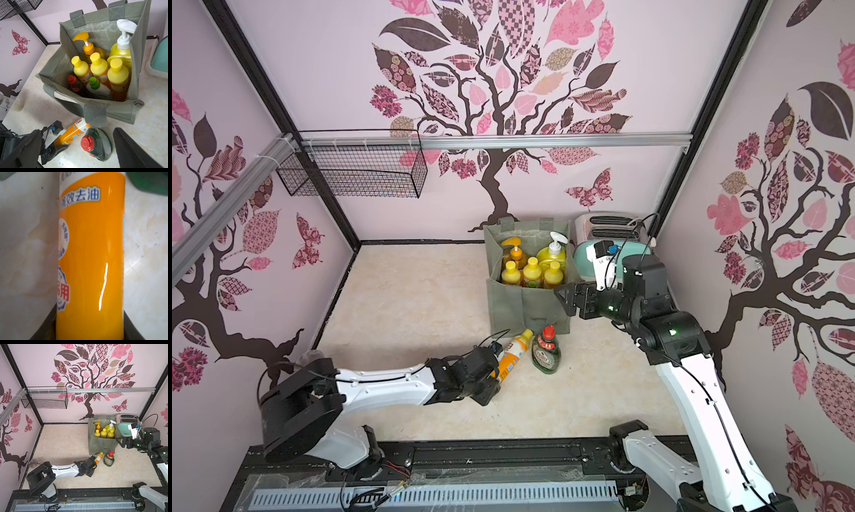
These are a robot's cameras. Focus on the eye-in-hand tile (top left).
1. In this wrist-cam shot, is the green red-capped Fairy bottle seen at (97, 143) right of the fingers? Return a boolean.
true
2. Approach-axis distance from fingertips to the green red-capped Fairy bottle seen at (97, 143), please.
about 8.6 cm
